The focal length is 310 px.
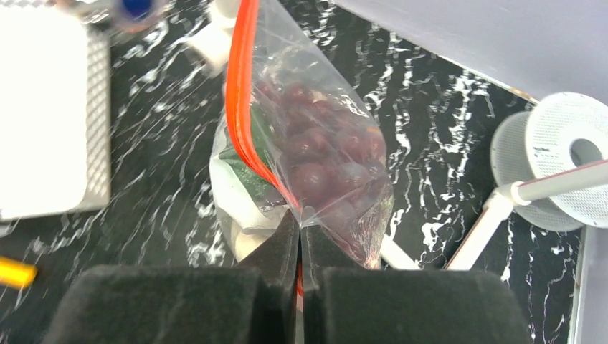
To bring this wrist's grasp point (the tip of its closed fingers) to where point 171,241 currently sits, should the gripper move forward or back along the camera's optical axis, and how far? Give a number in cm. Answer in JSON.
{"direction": "forward", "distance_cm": 22.3}

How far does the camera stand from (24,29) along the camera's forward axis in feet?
1.085

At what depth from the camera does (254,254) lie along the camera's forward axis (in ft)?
0.299

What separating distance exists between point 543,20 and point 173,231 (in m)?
0.559

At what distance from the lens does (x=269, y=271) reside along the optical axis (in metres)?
0.077

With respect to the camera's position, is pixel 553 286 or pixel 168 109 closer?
pixel 168 109

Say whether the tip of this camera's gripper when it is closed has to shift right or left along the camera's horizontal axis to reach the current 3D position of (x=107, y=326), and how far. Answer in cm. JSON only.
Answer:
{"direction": "left", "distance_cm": 1.8}

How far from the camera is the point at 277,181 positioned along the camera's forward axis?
0.141 metres

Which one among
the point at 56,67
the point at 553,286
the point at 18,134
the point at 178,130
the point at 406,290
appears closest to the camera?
the point at 406,290

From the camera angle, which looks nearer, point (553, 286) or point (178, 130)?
point (178, 130)

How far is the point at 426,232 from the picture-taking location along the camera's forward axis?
0.434 m

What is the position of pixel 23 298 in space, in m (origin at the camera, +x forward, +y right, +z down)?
(0.332, -0.303, 0.133)

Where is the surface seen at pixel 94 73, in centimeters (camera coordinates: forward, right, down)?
(34.4, -23.5, -11.4)

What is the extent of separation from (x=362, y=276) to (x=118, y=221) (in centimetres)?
40.6

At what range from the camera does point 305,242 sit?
10.0 centimetres

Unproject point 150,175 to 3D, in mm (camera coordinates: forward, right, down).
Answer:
(387, -193, 1)

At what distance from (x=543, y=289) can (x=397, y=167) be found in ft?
0.905

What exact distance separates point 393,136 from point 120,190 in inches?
14.75

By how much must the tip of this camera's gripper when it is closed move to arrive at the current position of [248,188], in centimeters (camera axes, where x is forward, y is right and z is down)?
(0.7, -2.6, -1.3)

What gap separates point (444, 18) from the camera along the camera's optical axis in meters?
0.470

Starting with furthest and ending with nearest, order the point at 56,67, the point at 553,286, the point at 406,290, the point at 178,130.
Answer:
the point at 553,286 > the point at 178,130 > the point at 56,67 > the point at 406,290

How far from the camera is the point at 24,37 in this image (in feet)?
1.071

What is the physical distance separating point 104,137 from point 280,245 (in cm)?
36.2

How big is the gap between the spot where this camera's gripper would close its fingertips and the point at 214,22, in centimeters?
20.4

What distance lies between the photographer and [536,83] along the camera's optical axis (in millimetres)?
507

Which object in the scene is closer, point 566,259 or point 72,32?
point 72,32
